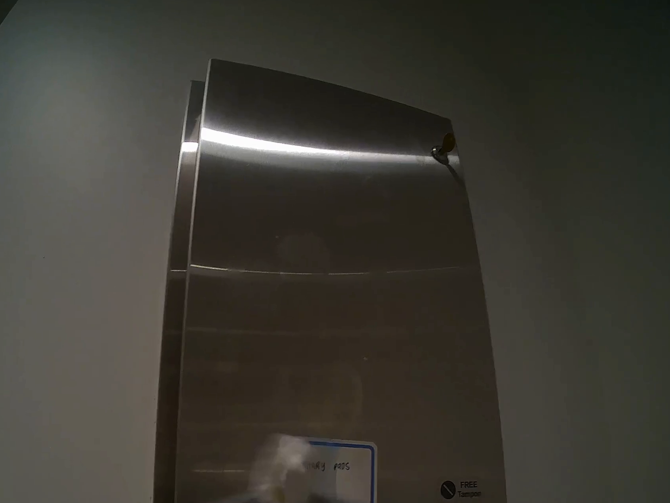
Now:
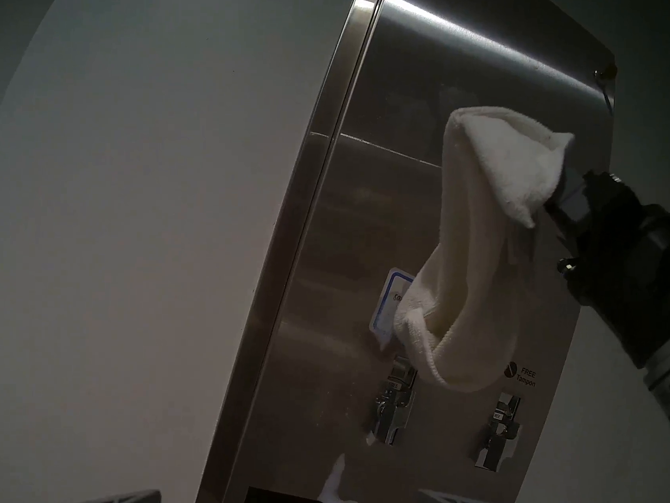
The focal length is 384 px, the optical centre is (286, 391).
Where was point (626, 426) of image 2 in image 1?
[599, 476]
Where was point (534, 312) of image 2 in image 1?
[450, 420]
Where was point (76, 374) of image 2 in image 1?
out of view
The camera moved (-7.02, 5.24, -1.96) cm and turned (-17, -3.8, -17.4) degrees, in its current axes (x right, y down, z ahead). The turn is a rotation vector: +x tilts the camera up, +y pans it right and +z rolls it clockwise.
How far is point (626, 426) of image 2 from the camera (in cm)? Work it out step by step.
In image 1: (599, 476)
Lens distortion: too large to triangulate
Depth by eye ≈ 49.2 cm
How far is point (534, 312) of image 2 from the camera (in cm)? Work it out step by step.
In image 1: (450, 420)
Lens distortion: too large to triangulate
Depth by eye ≈ 36.2 cm
